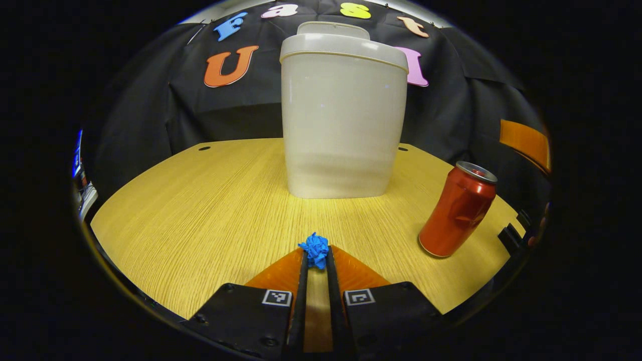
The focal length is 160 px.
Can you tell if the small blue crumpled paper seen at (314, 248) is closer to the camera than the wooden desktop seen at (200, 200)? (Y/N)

Y

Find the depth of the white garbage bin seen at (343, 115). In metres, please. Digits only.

0.184

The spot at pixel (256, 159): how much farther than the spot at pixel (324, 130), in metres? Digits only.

0.215

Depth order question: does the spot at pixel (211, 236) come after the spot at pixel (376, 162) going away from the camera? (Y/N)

N

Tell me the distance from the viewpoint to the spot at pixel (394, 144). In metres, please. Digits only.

0.213

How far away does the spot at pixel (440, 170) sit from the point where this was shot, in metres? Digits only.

0.384

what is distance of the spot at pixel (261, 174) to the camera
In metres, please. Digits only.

0.325

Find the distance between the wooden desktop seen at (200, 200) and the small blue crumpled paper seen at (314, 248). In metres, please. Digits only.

0.220

